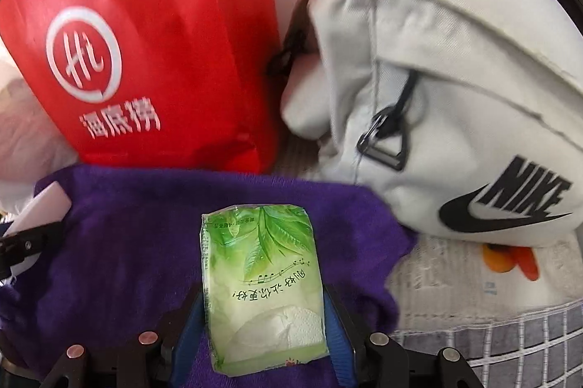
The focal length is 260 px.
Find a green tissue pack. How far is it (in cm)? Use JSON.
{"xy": [262, 286], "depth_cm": 10.8}
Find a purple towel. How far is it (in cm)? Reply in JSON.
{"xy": [134, 241], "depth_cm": 20.8}
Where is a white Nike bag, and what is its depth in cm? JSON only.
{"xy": [445, 116], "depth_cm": 10.6}
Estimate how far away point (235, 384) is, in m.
0.136
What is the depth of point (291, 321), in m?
0.102
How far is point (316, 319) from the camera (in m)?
0.103
